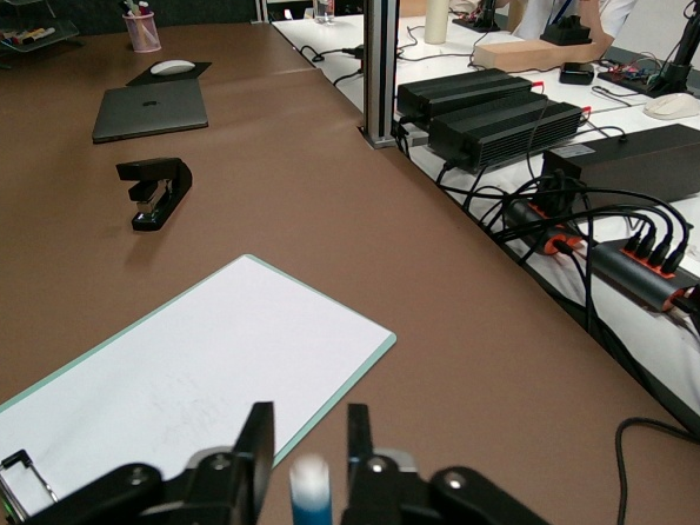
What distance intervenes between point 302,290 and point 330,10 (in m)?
1.522

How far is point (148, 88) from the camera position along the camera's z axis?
1.051 m

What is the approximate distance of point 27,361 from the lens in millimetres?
419

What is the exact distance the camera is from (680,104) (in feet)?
2.931

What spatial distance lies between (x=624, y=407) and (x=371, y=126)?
0.590 metres

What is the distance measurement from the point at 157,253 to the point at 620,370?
1.677ft

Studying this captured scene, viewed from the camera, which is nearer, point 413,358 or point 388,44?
point 413,358

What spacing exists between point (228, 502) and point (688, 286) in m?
0.517

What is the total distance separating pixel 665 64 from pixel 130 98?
119.9 centimetres

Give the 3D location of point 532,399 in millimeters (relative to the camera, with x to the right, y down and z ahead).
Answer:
(153, 115, 382)

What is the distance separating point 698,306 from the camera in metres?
0.450

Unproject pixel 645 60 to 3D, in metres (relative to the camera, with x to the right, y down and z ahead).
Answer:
(0.749, -0.512, 1.160)

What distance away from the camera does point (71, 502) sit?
0.101 meters

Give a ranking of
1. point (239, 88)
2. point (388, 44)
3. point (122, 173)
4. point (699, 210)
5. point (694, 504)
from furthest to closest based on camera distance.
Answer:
point (239, 88) > point (388, 44) > point (699, 210) > point (122, 173) > point (694, 504)

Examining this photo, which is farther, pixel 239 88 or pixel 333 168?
pixel 239 88

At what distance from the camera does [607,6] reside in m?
1.233

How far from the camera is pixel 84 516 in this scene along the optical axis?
0.312 ft

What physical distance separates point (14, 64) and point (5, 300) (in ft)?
3.935

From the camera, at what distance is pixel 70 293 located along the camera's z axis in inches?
19.57

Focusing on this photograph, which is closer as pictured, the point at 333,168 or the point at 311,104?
the point at 333,168

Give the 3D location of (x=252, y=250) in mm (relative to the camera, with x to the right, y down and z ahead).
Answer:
(-120, -15, 558)

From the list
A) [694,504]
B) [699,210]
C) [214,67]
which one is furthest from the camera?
[214,67]

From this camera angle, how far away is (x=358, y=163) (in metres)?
0.747
